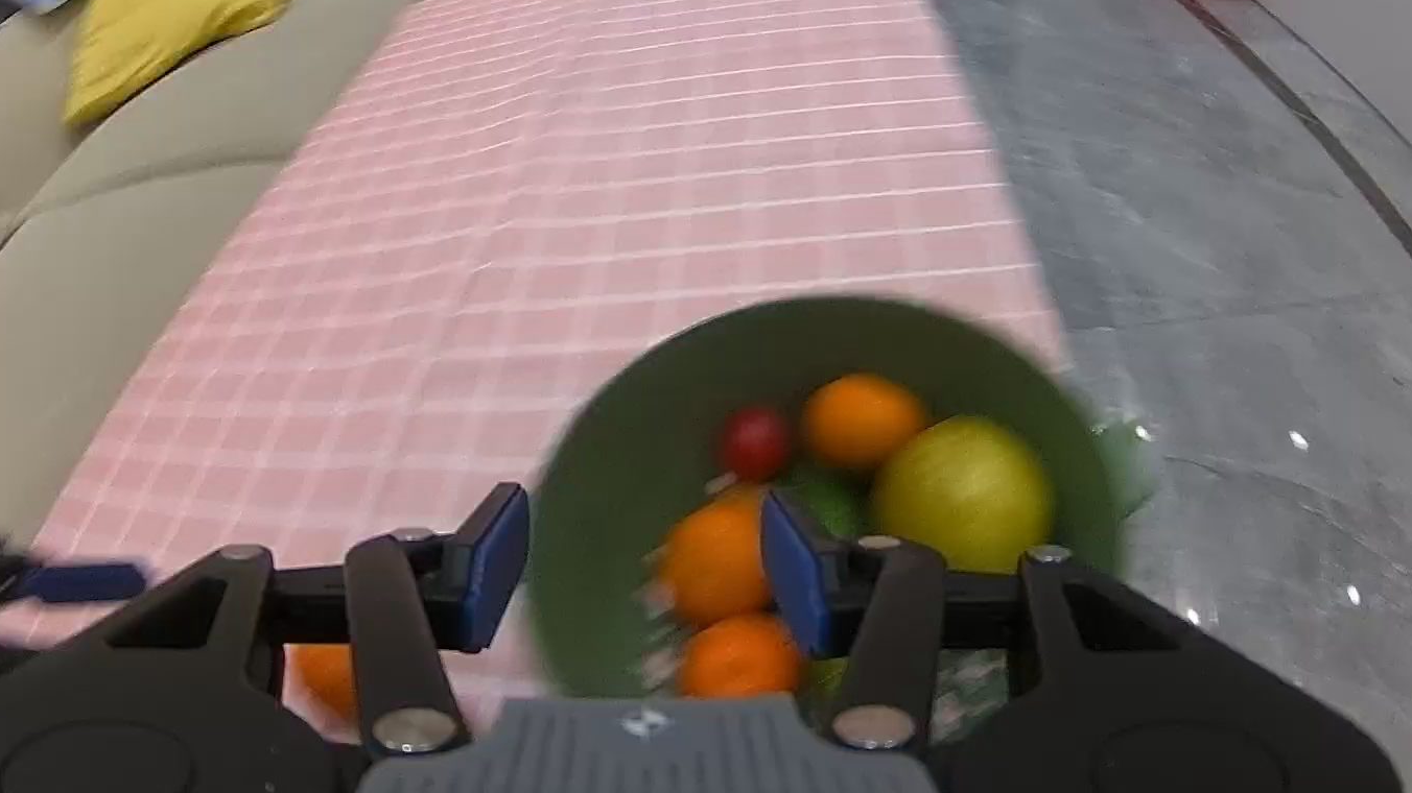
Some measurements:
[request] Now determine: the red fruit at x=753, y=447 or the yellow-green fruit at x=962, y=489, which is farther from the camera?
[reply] The red fruit
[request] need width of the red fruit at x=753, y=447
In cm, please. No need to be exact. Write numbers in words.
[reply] Three centimetres
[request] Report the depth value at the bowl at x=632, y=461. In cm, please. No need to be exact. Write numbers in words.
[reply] Thirty centimetres
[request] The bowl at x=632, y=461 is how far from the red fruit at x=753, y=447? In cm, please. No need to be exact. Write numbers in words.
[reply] Five centimetres
